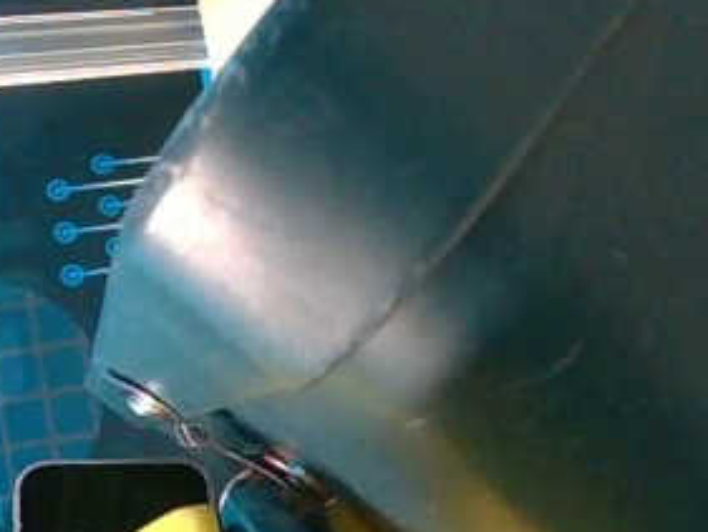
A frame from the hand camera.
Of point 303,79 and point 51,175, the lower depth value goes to point 303,79.
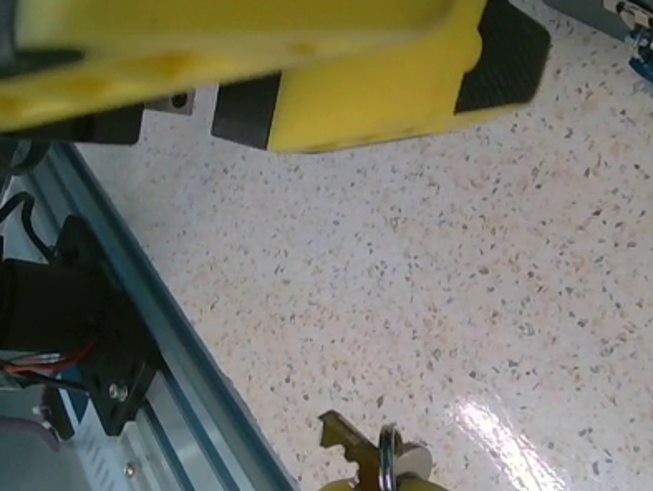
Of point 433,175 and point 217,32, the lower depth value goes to point 217,32.
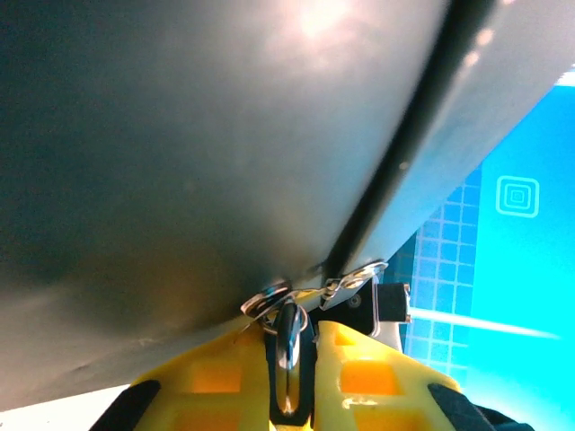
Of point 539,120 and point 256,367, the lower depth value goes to point 256,367.
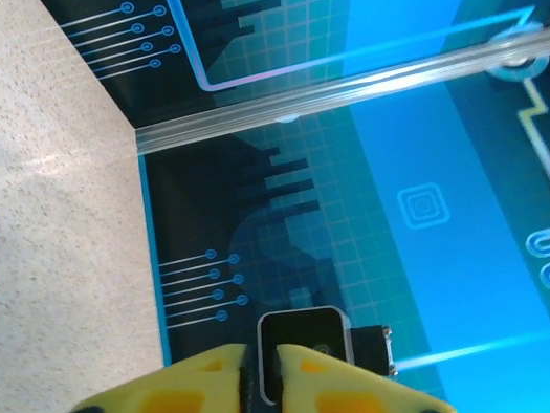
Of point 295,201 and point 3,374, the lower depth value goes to point 3,374.
